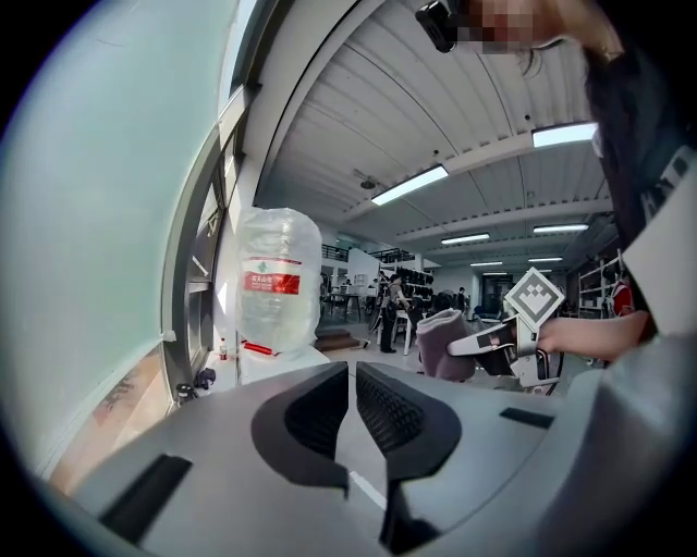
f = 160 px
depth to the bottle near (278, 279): 0.44 m
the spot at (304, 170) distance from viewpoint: 2.18 m
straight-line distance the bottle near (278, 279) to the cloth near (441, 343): 0.42 m
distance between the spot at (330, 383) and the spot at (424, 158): 2.52 m
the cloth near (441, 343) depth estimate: 0.25 m
